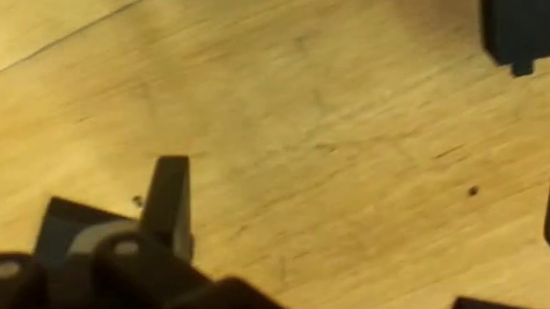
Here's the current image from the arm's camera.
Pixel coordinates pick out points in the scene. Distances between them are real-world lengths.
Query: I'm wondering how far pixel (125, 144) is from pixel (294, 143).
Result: 6.9 cm
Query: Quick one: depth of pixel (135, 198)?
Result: 28.9 cm
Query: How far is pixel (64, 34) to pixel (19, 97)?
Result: 3.4 cm
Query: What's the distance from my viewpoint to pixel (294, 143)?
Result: 28.0 cm
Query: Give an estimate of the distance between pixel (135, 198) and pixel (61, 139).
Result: 4.1 cm
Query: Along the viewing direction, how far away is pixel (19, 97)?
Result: 26.0 cm
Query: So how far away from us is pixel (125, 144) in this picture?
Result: 27.5 cm
